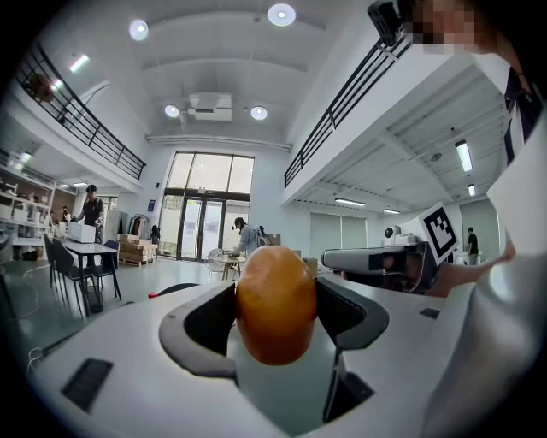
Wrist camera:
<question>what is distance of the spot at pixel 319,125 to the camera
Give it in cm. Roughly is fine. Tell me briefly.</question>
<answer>The estimated depth of the spot at pixel 319,125 from the camera is 247 centimeters.</answer>
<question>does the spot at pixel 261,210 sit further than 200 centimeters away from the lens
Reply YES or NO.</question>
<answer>YES</answer>
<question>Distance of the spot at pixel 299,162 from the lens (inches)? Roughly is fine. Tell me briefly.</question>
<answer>Seen from the camera, the spot at pixel 299,162 lies at a depth of 148 inches.</answer>
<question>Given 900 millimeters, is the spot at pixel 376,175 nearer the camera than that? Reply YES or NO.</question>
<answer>NO</answer>
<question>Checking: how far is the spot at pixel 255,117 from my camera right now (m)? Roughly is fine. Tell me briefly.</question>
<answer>The distance between the lens and the spot at pixel 255,117 is 3.47 meters.</answer>
